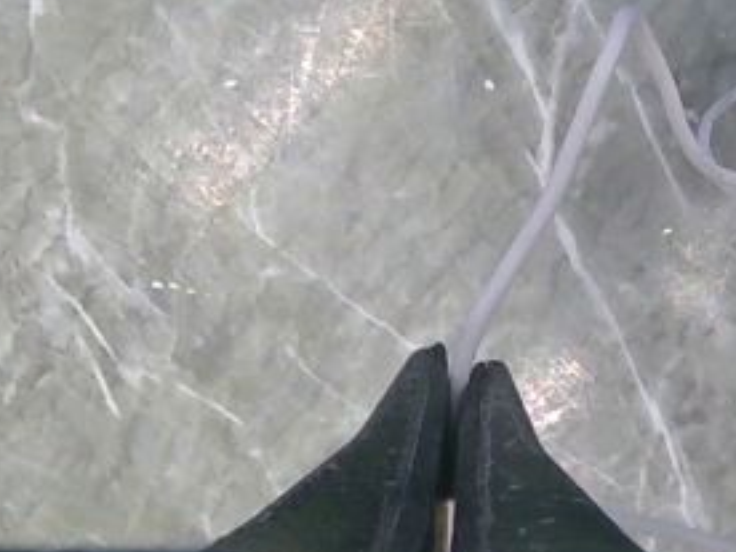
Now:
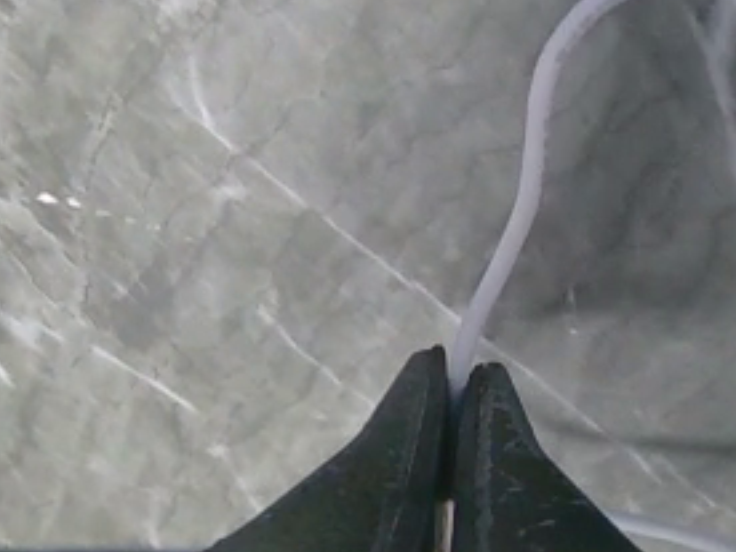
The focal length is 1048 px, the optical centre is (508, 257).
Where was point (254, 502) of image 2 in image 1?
[277, 491]
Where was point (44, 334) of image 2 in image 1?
[145, 377]
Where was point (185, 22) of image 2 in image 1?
[248, 172]
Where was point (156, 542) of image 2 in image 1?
[208, 530]
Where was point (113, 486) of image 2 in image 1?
[182, 488]
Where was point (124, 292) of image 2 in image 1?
[200, 343]
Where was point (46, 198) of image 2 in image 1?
[156, 284]
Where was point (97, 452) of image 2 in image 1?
[173, 462]
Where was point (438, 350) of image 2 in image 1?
on the gripper
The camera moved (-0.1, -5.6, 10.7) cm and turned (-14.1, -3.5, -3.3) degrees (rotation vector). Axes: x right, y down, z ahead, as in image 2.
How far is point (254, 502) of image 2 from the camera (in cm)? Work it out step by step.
Same point in image 1: (277, 491)
Lens distortion: small
Without the rotation = (277, 491) rotated by (14.1, 3.5, 3.3) degrees = (343, 217)
Parallax in y = 217 - 502 = -285 px
Pixels from centre = 217 - 257 = -40 px
Depth = (focal length · move down - pixels from centre · move ahead) / parallax = (1048 · (-5.6) - (-40) · 10.7) / (-285) = (-5868.8 - (-428)) / (-285) = -5440.8 / (-285) = 19.1 cm
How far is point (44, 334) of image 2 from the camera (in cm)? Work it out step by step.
Same point in image 1: (145, 377)
Lens distortion: small
Without the rotation = (145, 377) rotated by (14.1, 3.5, 3.3) degrees = (215, 99)
Parallax in y = 99 - 334 = -235 px
Pixels from centre = 99 - 257 = -158 px
Depth = (focal length · move down - pixels from centre · move ahead) / parallax = (1048 · (-5.6) - (-158) · 10.7) / (-235) = (-5868.8 - (-1690.6)) / (-235) = -4178.2 / (-235) = 17.8 cm
